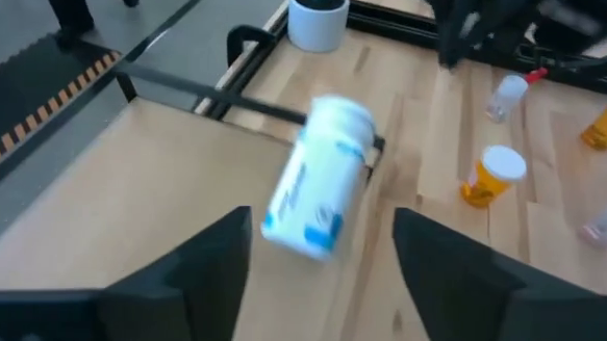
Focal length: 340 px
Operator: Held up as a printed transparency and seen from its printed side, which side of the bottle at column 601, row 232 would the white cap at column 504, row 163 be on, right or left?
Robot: left
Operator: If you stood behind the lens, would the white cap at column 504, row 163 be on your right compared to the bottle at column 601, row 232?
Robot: no
